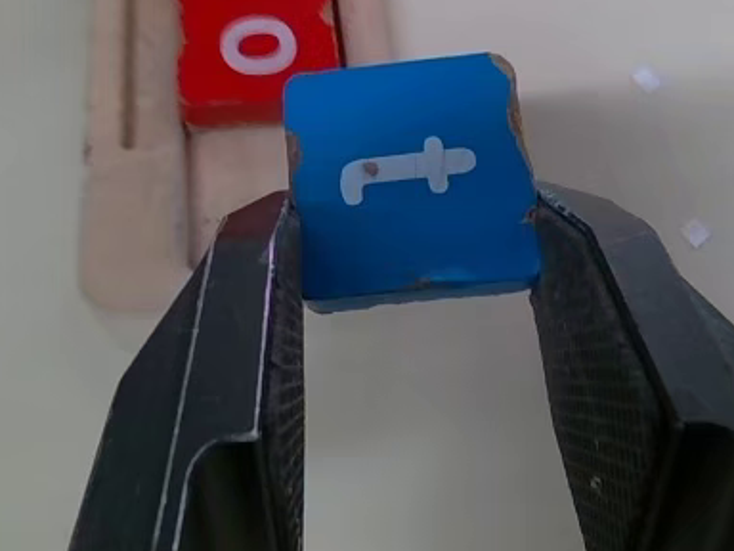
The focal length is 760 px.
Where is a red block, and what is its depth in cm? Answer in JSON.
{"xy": [253, 31], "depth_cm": 15.1}
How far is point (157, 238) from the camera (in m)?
0.133
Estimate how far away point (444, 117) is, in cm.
10.1
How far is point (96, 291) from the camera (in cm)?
12.9
